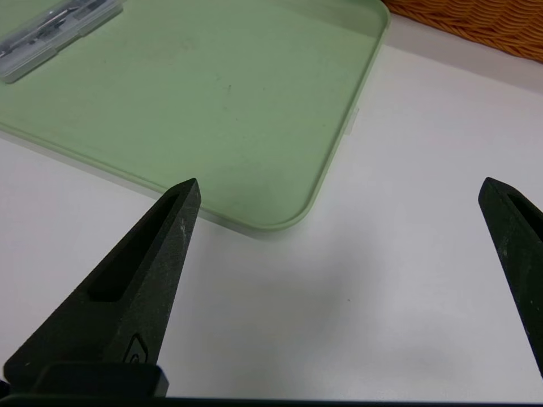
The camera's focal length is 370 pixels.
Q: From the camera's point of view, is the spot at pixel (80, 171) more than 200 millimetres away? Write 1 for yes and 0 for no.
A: 1
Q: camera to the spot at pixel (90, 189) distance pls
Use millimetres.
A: 289 millimetres
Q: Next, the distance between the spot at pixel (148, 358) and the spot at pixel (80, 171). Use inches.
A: 9.9 inches
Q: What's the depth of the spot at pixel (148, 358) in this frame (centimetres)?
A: 8.3 centimetres
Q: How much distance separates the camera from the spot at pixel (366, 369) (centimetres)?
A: 22.5 centimetres
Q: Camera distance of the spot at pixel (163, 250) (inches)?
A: 3.7 inches
